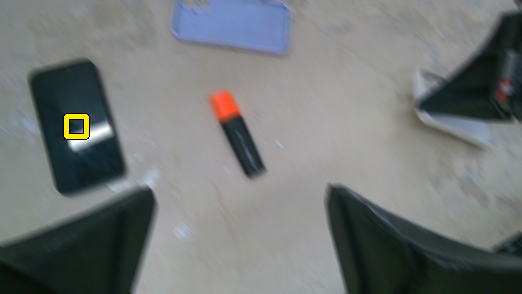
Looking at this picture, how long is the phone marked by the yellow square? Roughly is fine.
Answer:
147 millimeters
